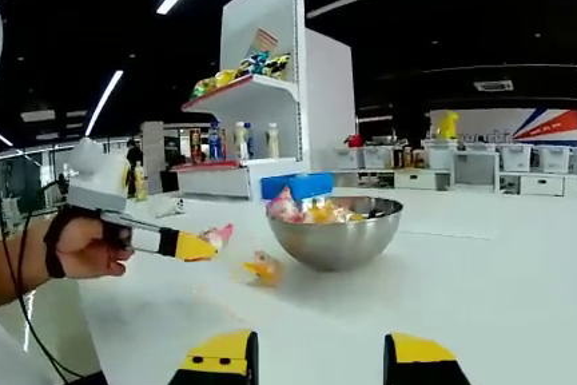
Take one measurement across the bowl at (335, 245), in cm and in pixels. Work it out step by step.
Physical size ~ 15.4 cm
Opposite edges: (286, 251), (400, 215)
Size in the image = sqrt((400 - 286)**2 + (251 - 215)**2) = 120 px
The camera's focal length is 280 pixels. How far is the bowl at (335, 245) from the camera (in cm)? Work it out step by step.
Depth = focal length * physical size / size in the image = 280 * 15.4 / 120 = 35.9 cm
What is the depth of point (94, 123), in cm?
472.2
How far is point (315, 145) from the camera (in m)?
3.231
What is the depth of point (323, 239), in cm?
32.9
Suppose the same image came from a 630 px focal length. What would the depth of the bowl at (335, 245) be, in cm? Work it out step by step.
Depth = focal length * physical size / size in the image = 630 * 15.4 / 120 = 80.8 cm
